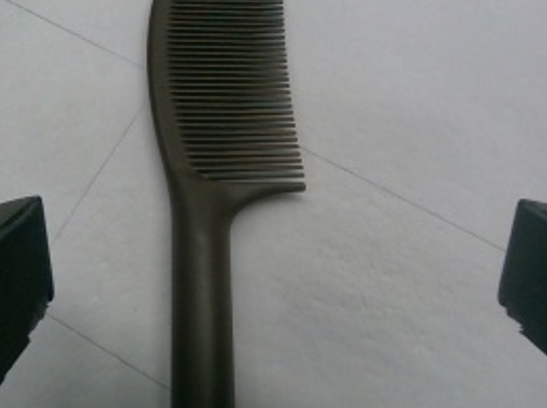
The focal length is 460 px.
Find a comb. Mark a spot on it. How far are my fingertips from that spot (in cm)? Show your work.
Where the fingertips would meet: pixel (267, 216), depth: about 11.2 cm
Comb: pixel (225, 149), depth: about 16.0 cm
Ahead = object depth - fingertip depth = 16.0 - 11.2 = 4.8 cm
Right of the fingertips: about -1.1 cm
Down from the fingertips: about -2.1 cm
Total distance = sqrt(ahead^2 + right^2 + down^2) = sqrt(4.8^2 + (-1.1)^2 + (-2.1)^2) = 5.4 cm
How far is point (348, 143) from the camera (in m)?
0.165
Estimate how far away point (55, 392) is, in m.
0.145
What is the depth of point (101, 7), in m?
0.179
